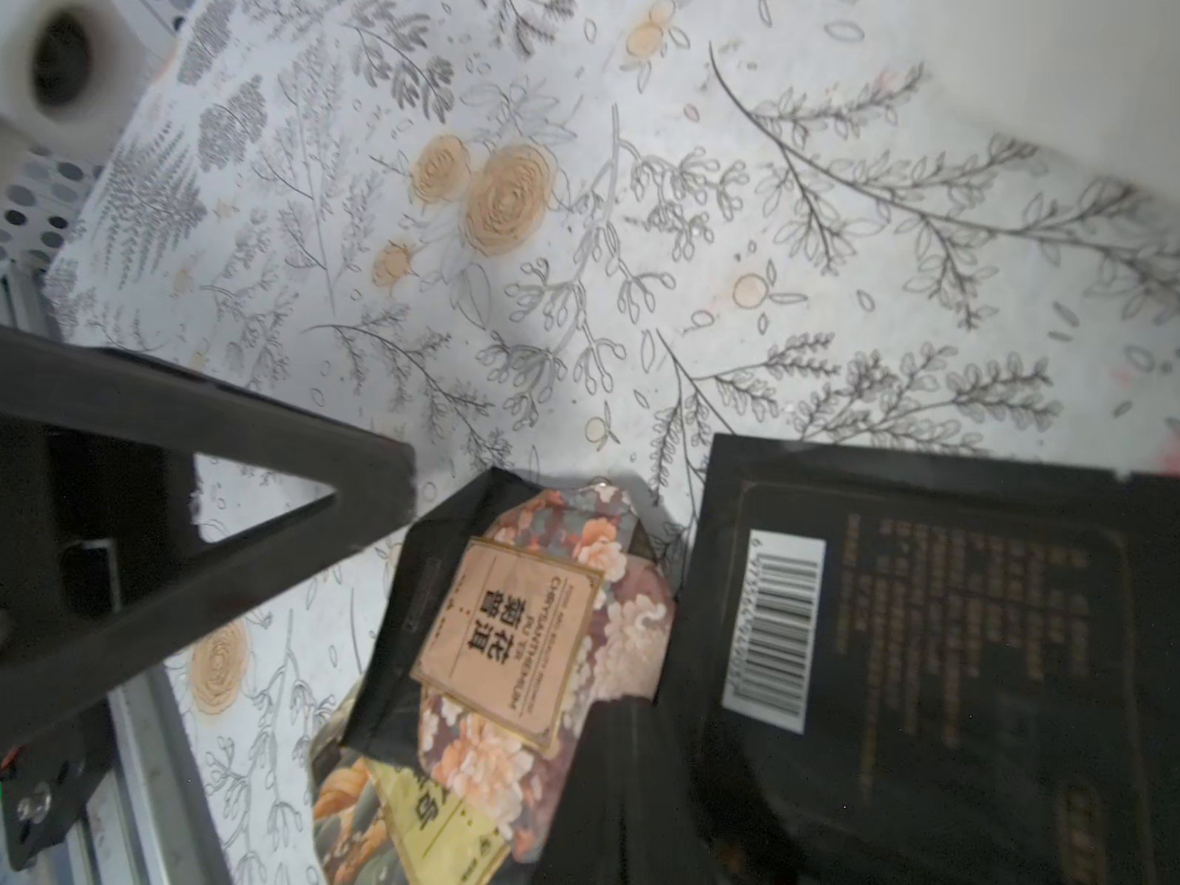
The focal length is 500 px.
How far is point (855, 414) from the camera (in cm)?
11.4
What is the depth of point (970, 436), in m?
0.104
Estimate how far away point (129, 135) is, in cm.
34.0
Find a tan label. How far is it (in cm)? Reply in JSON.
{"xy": [501, 647], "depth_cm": 12.1}
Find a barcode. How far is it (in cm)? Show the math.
Position in the image: (776, 622)
Endpoints: (734, 625), (814, 637)
Size in pixels = sqrt((814 - 734)^2 + (637 - 625)^2) = 81 px
Actual size ≈ 1.6 cm
Depth = focal length * actual size / size in pixels = 500 * 1.6 / 81 = 9.9 cm
